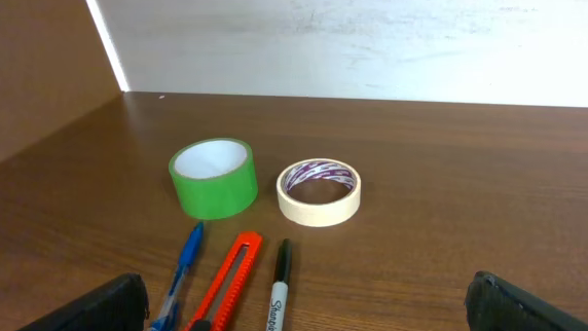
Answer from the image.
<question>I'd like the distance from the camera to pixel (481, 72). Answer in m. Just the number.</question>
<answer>0.524</answer>
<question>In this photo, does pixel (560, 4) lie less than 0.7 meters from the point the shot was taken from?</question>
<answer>Yes.</answer>
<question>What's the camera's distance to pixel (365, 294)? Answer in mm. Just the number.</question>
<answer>263</answer>
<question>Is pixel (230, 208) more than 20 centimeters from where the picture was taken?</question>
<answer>Yes.</answer>
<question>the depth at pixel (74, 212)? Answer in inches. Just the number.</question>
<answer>15.2</answer>
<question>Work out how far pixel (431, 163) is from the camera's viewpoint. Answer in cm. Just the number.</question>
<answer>41.0</answer>
